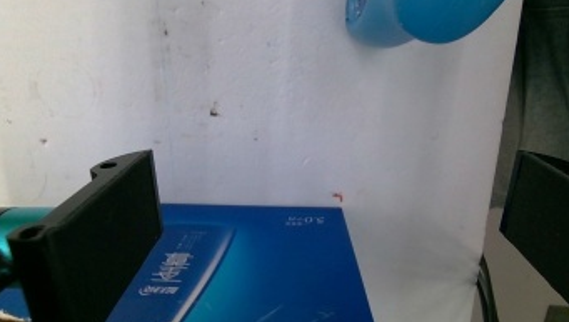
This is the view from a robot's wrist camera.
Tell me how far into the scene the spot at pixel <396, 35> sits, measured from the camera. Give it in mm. 197
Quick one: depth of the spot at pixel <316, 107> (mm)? 315
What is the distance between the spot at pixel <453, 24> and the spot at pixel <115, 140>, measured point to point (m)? 0.29
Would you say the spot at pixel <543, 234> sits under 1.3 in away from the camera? no
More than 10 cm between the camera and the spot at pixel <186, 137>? yes
